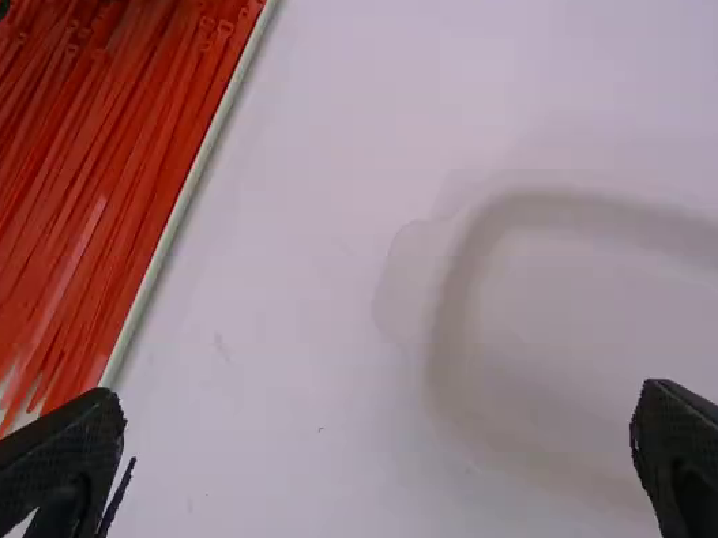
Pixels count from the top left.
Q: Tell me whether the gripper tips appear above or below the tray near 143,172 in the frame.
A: Below
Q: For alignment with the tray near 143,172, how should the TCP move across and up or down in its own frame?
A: 5.8 inches to the left, 1.8 inches down
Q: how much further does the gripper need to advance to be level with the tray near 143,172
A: About 9.5 inches
